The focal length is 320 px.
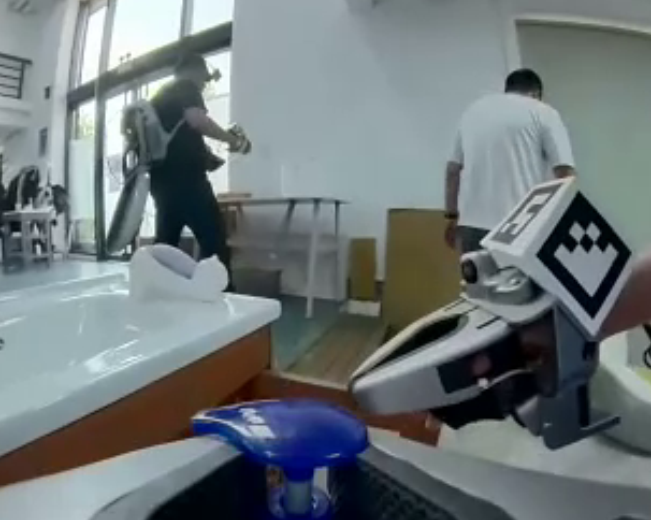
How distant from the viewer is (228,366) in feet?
1.205

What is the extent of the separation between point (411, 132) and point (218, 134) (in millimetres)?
1484

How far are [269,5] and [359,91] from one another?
49.44 inches

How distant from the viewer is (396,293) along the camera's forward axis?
7.964ft

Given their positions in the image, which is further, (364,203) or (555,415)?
(364,203)

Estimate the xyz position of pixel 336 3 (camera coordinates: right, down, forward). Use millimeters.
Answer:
(130, -2147, 2335)

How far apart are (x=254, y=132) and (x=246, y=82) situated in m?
0.487

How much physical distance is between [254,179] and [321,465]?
2884 mm

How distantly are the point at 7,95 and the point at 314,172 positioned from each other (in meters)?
5.791

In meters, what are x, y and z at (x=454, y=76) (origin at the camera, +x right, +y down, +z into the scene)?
(0.968, -1.352, 2.179)

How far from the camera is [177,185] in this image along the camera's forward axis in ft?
4.888

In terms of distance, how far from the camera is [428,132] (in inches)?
90.78

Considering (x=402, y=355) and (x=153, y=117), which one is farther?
(x=153, y=117)

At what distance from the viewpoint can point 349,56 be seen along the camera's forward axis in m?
2.389

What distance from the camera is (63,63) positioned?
144.88 inches

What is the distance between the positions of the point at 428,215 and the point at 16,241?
501.7 cm

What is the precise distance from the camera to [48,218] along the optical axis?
3.514m

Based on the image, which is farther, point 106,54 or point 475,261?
point 106,54

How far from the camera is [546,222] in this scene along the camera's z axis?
0.167 m

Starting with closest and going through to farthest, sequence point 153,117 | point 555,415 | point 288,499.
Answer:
point 288,499, point 555,415, point 153,117

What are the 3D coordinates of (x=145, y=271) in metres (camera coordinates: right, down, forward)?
(-0.272, 0.017, 0.447)

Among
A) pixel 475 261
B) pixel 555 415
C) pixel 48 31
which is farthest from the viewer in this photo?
pixel 48 31

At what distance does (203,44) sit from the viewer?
3023 mm
